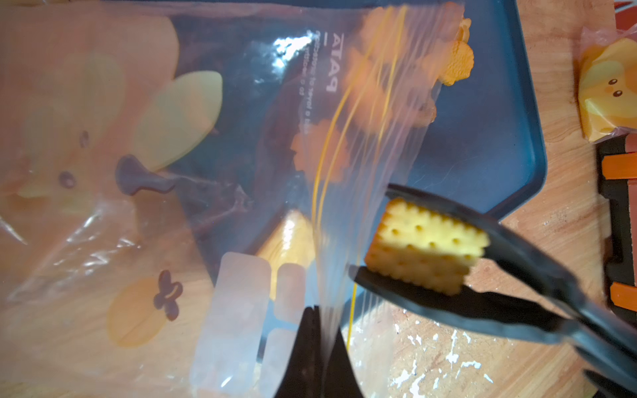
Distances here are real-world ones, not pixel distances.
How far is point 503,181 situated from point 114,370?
0.374 m

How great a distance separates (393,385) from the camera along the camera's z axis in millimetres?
206

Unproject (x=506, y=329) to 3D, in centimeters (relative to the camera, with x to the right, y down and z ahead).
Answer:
(7.2, 5.1, 8.8)

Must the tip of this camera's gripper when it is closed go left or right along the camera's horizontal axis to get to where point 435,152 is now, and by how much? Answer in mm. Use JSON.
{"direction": "right", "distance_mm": 109}

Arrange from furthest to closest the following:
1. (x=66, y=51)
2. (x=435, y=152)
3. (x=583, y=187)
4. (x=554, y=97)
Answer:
(x=583, y=187)
(x=554, y=97)
(x=435, y=152)
(x=66, y=51)

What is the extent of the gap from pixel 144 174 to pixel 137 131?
0.080 feet

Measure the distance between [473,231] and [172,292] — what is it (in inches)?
6.85

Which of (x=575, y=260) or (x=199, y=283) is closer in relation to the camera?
(x=199, y=283)

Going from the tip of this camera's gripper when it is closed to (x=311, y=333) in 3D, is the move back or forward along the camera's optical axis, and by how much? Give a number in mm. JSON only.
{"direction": "back", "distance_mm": 17}

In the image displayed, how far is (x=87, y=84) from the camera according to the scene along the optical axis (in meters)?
0.127

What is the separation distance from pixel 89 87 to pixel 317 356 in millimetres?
178

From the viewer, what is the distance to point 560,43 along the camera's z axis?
319 millimetres

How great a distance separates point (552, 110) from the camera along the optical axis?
1.013 ft

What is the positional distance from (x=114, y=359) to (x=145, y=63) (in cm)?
16.6

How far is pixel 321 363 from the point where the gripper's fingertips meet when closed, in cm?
2.6

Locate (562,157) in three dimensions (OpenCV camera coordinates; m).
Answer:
(0.342, -0.046, 0.317)

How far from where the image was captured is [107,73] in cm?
13.0

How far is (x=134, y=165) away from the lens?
134 millimetres

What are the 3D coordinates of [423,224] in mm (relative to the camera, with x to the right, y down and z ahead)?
(46, 14, 103)

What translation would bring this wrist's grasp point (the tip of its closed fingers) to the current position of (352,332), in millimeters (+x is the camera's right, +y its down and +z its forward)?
(25, 61, 94)

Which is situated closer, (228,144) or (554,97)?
(228,144)

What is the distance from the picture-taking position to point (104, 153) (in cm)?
12.9

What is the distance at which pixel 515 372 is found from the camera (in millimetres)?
272

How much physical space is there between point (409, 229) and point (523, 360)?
0.327m

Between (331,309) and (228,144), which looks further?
(228,144)

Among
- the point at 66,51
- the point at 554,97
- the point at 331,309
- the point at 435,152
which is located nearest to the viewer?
the point at 331,309

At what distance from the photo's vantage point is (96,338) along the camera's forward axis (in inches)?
5.05
